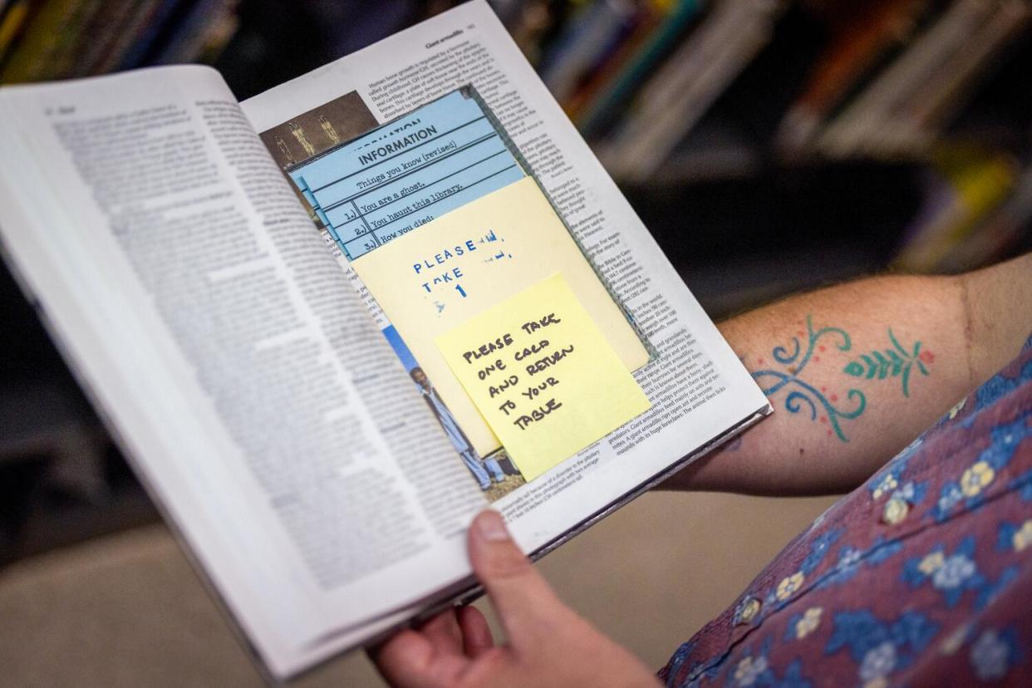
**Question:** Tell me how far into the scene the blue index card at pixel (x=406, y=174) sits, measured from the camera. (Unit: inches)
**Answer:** 20.6 inches.

